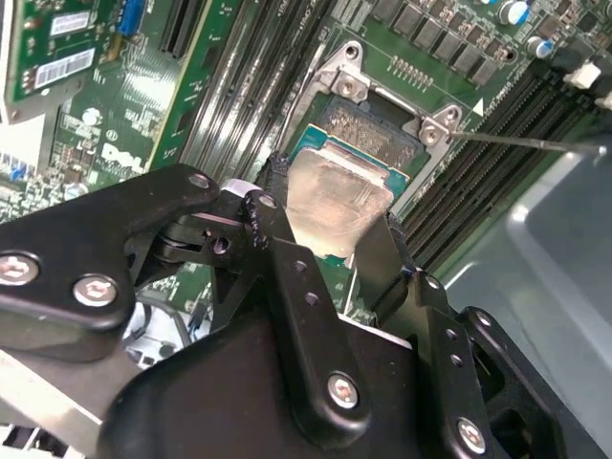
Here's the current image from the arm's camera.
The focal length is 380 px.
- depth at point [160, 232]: 9.8 cm
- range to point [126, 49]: 16.2 cm
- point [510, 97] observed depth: 17.1 cm
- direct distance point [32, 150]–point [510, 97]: 22.2 cm
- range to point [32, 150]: 17.7 cm
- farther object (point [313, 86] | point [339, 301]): point [339, 301]
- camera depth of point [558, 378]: 15.0 cm
